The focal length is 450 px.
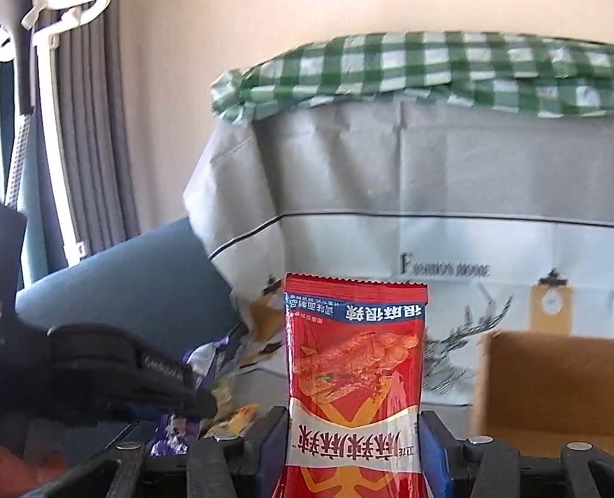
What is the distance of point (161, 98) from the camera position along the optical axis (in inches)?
37.87

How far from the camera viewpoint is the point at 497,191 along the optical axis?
573 millimetres

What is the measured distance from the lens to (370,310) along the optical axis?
16.5cm

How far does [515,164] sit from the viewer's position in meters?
0.560

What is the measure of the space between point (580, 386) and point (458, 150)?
14.59 inches

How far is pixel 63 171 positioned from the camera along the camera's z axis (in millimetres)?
747

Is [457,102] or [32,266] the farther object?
[32,266]

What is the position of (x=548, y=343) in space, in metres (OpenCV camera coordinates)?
(0.201, 0.074, 0.328)

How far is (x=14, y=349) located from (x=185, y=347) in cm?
36.9

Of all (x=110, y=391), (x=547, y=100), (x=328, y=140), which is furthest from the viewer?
(x=328, y=140)

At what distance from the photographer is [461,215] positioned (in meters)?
0.594

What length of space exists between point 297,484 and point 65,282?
412mm

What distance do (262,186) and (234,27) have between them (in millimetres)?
444

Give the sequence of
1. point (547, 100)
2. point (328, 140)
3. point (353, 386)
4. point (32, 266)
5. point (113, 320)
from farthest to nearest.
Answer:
point (32, 266) → point (328, 140) → point (547, 100) → point (113, 320) → point (353, 386)

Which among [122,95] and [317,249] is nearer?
[317,249]

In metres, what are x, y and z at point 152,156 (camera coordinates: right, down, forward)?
(-0.368, -0.228, 1.010)

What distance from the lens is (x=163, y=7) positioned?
89.7cm

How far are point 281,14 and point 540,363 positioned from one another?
30.76 inches

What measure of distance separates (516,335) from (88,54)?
1007 mm

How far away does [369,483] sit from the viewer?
0.117 m

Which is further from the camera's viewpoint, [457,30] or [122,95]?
[122,95]

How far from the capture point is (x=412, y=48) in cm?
60.8

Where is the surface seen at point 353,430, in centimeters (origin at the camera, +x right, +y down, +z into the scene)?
(1.4, 5.6, 13.0)
